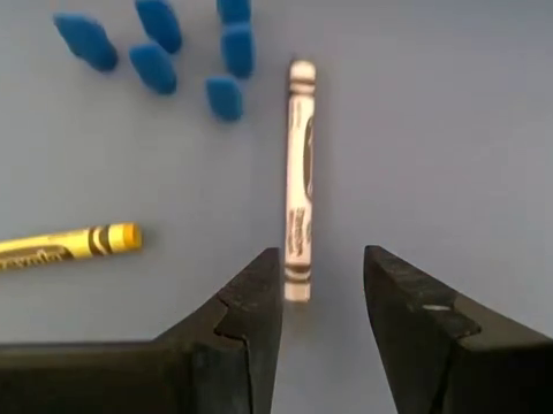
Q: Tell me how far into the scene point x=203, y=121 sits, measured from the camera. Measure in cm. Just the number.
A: 12.7
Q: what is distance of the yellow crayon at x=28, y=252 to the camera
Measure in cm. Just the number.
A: 11.6
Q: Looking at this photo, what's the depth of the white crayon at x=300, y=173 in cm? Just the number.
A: 12.0
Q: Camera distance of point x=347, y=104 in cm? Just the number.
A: 12.9
